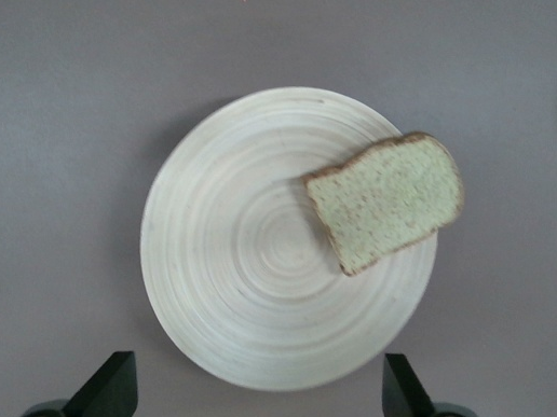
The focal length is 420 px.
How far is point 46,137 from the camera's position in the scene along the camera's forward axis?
368 millimetres

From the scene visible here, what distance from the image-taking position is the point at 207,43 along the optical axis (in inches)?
15.49

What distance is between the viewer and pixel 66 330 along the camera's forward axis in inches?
15.57

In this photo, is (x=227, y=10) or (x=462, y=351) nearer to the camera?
(x=227, y=10)

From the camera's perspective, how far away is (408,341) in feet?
1.66

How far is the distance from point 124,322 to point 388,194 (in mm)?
290

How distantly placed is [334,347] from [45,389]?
0.950ft

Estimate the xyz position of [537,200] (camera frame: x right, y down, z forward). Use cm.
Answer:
(33.0, -1.0, 52.4)

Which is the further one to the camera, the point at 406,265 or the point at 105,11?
the point at 406,265

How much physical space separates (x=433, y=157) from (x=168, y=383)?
1.160ft

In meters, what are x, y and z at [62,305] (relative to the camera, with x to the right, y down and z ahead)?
(-0.203, 0.091, 0.391)

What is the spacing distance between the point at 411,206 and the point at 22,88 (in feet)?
1.21

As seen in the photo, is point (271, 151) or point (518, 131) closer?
point (271, 151)

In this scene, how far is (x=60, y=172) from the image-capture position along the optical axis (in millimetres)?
375

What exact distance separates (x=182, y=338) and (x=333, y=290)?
165 millimetres

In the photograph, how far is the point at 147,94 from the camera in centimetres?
38.6

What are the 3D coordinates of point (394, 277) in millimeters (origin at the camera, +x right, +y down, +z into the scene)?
(128, 76, 455)

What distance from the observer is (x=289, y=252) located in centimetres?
43.5

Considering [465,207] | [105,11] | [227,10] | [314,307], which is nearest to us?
[105,11]

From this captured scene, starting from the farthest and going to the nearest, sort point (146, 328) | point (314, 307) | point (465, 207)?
point (465, 207), point (314, 307), point (146, 328)

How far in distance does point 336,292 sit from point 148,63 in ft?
0.97

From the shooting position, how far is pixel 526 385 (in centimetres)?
56.8

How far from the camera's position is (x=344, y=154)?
42.1 centimetres
